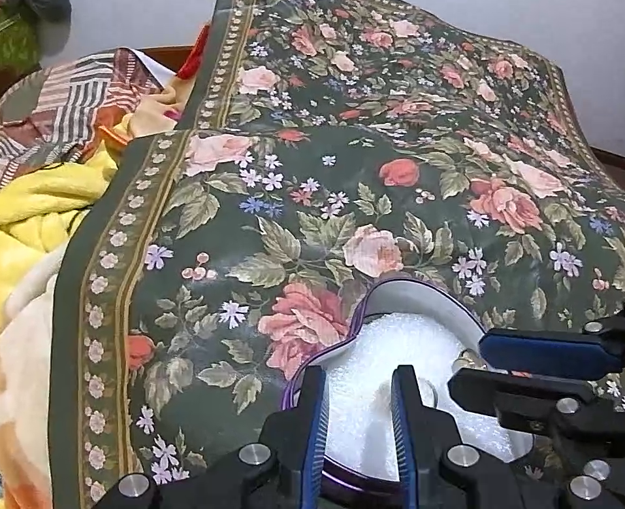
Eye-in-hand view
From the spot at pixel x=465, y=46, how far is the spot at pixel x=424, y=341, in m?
Approximately 0.699m
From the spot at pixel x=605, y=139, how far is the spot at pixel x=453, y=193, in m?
Approximately 2.108m
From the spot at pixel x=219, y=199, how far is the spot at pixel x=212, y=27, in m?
Approximately 0.437m
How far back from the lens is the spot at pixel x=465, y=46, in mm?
Approximately 660mm
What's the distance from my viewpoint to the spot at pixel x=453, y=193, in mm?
Approximately 253mm
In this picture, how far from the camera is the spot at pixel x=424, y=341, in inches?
Approximately 6.8in
